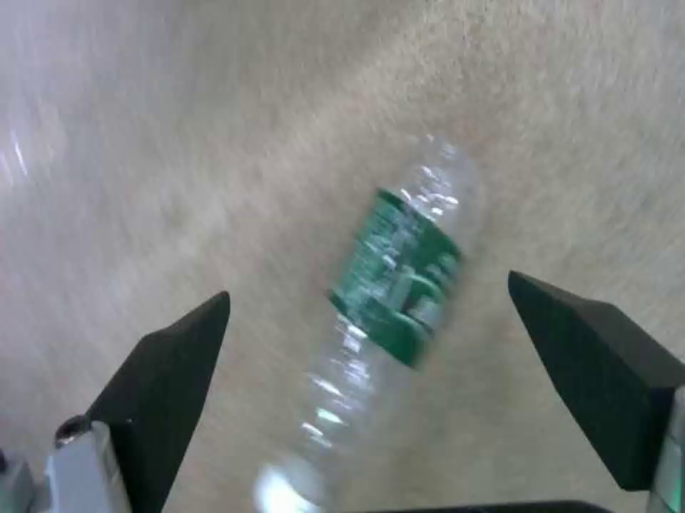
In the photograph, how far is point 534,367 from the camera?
21.3 centimetres

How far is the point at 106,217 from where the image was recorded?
0.954ft

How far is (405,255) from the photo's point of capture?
20.9 cm

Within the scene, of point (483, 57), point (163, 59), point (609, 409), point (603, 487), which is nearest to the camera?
point (609, 409)

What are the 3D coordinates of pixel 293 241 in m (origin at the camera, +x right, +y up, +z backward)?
(-0.035, 0.006, -0.256)

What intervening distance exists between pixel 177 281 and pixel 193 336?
18.9 centimetres

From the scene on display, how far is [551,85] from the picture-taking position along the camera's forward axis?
24.0 centimetres

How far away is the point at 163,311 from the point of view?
0.266m

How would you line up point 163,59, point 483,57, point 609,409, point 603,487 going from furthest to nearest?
point 163,59
point 483,57
point 603,487
point 609,409

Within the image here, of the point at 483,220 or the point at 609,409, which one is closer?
the point at 609,409

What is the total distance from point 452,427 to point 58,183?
0.354 meters

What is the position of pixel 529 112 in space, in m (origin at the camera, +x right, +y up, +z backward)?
(0.129, 0.072, -0.240)

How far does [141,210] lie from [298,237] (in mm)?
137

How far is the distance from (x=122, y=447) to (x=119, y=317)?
0.777 feet

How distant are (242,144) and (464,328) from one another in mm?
195

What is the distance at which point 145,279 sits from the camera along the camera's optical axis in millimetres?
274

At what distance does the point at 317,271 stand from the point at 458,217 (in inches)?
3.97

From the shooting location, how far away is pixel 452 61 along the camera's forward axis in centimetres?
25.8

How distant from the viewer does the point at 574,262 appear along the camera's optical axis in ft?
0.718

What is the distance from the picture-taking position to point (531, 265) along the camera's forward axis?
223 mm

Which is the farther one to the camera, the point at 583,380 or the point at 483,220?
the point at 483,220

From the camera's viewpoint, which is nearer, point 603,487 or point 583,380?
point 583,380

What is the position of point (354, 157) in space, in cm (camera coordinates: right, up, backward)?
(0.9, 5.2, -25.9)
